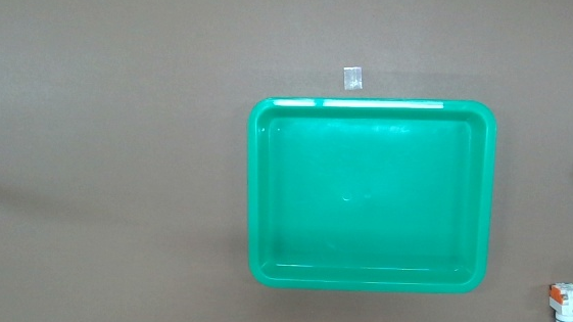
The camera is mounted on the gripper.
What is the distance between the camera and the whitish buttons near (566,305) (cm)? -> ~55.3 centimeters
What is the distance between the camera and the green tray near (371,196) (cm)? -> ~57.3 centimeters
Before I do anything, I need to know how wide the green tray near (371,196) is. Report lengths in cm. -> ~33.6 centimeters
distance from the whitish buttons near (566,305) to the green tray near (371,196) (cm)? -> ~31.4 centimeters
